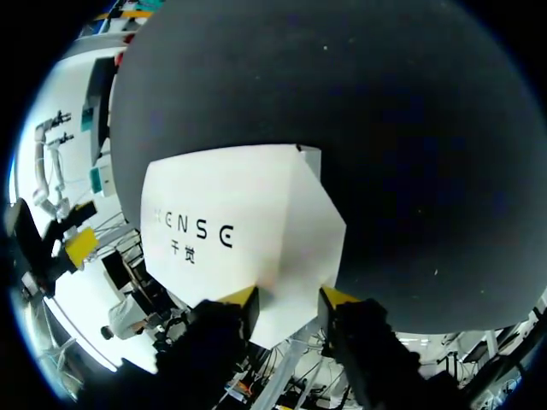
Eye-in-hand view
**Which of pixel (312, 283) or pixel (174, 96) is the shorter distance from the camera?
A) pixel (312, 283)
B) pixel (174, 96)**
A

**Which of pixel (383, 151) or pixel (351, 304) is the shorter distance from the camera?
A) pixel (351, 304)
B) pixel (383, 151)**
A

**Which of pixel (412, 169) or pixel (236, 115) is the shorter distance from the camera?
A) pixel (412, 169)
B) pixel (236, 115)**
A

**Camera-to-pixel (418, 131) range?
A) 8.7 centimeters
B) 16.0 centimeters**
A

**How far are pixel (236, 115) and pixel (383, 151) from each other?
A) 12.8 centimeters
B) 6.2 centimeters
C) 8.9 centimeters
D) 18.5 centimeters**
A

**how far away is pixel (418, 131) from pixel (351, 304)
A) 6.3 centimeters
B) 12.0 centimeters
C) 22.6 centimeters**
B

